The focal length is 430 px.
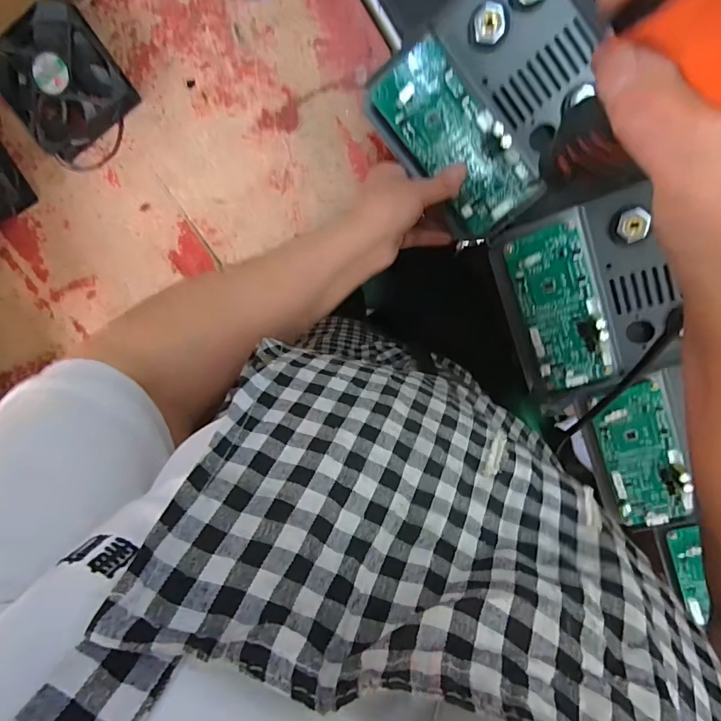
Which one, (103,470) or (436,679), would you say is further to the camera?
(103,470)

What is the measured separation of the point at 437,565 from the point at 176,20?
0.466m

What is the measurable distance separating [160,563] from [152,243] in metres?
0.358

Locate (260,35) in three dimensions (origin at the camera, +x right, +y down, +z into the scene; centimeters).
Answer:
(-8.6, -28.0, 38.1)

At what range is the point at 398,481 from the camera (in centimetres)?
17.1

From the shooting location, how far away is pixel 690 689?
15.1cm

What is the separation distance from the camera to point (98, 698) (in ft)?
0.346

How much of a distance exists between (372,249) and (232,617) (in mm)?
255

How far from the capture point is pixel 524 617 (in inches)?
5.19

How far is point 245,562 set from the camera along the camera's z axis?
0.440 feet

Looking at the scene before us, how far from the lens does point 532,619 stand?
0.433ft

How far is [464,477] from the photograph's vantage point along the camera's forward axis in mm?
184

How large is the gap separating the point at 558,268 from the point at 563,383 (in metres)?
0.104

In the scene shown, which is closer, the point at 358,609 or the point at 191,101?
the point at 358,609

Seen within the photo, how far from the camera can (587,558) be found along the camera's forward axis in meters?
0.167

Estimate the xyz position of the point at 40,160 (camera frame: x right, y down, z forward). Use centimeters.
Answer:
(-29.2, -18.2, 40.4)

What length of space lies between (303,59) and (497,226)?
22.2 cm

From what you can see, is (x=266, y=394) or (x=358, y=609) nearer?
(x=358, y=609)

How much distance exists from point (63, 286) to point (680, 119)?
0.485 metres

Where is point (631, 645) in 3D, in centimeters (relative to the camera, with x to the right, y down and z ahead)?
(8.8, 9.3, 13.9)

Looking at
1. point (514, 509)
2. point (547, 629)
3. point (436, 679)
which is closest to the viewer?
point (436, 679)

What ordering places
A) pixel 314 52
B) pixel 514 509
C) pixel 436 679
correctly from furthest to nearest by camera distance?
pixel 314 52
pixel 514 509
pixel 436 679

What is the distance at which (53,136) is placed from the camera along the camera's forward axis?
382mm
